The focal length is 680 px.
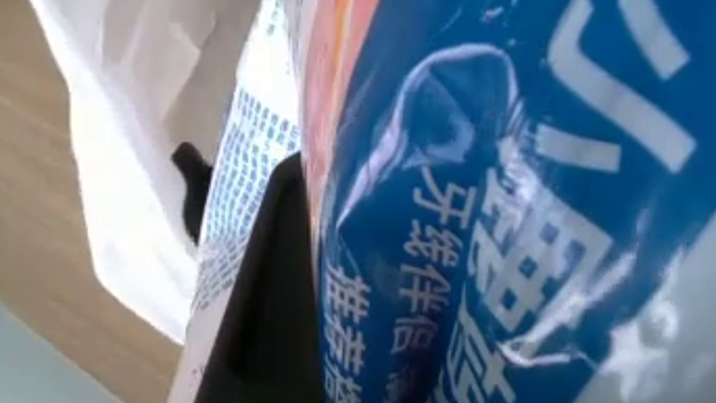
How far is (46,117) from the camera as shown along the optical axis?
1.500ft

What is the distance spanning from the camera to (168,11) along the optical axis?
1.277ft

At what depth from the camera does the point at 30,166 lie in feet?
1.492

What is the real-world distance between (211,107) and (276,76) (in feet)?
0.978

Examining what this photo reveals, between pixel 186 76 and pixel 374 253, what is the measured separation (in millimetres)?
371

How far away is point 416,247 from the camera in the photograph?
0.219 ft

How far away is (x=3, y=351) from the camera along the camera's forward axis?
1519 millimetres

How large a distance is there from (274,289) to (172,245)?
0.617ft

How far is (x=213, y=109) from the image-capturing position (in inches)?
15.88

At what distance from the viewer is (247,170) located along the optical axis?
0.126 metres

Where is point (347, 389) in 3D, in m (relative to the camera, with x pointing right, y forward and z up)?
(-0.001, 0.077, -0.021)

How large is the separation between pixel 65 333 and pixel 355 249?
1.297 feet

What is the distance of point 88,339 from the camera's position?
40.2cm

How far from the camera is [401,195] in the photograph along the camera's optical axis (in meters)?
0.064

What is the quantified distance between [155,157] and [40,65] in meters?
0.252

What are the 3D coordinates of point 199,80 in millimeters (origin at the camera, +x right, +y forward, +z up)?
(-97, 411, 74)

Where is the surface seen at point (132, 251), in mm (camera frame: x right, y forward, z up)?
(-93, 273, -20)
